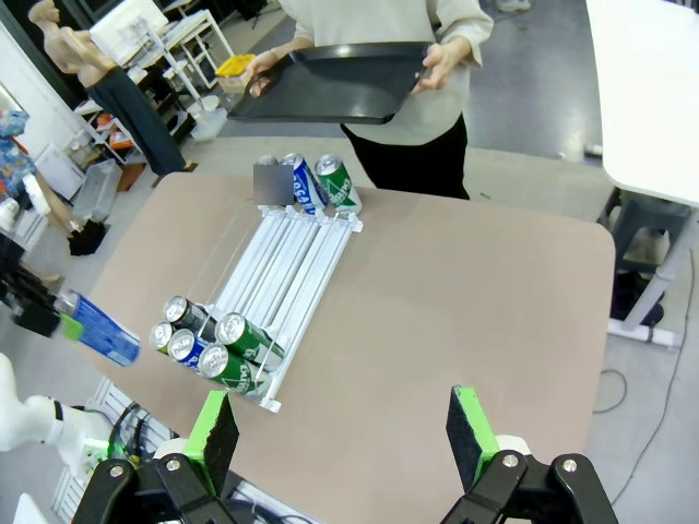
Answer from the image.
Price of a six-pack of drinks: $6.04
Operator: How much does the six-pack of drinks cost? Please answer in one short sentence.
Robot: The six-pack of drinks costs $6.04.
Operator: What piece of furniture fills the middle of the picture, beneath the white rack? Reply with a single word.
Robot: Table
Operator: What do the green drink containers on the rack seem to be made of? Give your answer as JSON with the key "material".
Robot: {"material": "metal"}
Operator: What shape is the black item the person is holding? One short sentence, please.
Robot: It is a flat rectangle with rounded corners.
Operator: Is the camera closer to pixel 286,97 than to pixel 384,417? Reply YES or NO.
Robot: NO
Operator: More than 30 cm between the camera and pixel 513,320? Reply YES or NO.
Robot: YES
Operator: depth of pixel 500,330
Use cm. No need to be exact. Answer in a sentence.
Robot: Pixel 500,330 sits about 57 cm away.
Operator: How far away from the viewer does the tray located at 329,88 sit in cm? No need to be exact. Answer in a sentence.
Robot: It's 68 cm away.
